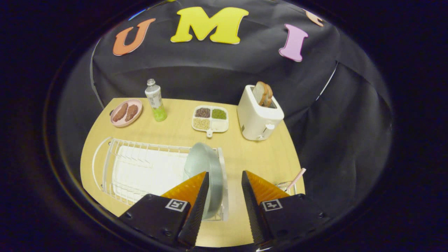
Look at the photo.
[request] Which is the far one, the toaster near (258, 115) or the divided tray near (210, 118)?
[reply] divided tray
[request] how far the bottle near (155, 100) from the divided tray near (210, 118)
Give it in centimetres. Leave out the unit.
[reply] 26.6
[request] What would you say the width of the divided tray near (210, 118) is, in centimetres? Leave out the unit.
[reply] 17.2
